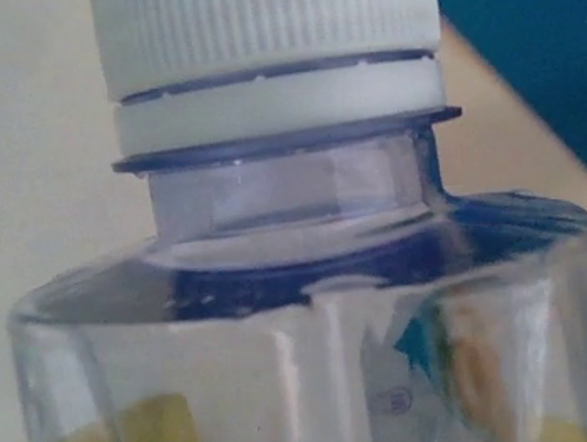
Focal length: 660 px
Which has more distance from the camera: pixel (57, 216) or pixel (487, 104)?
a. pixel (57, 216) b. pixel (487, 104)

b.

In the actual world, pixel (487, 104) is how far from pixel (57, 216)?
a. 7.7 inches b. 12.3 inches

b.

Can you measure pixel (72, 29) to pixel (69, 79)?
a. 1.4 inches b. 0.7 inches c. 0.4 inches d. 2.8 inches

a.

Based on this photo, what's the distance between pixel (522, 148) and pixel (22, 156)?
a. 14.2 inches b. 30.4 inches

a.

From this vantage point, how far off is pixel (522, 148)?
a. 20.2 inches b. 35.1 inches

a.

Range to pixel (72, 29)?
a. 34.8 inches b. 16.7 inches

b.

